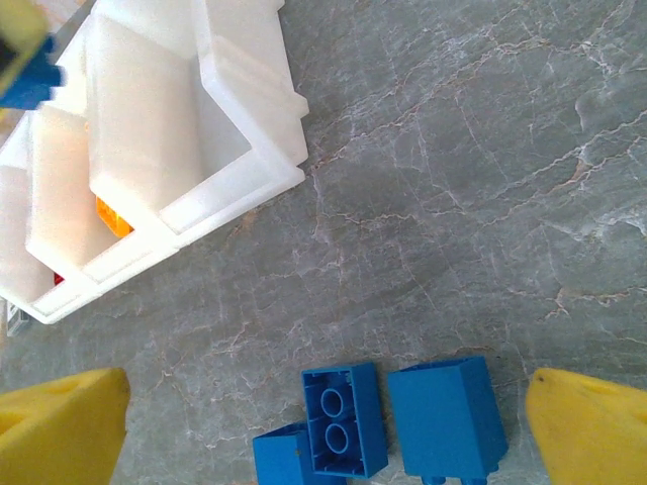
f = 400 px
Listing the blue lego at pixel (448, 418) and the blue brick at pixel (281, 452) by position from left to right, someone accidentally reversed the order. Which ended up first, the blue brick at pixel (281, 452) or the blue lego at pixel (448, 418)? the blue lego
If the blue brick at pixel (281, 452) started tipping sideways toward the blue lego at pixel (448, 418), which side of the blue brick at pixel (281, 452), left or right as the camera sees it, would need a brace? right
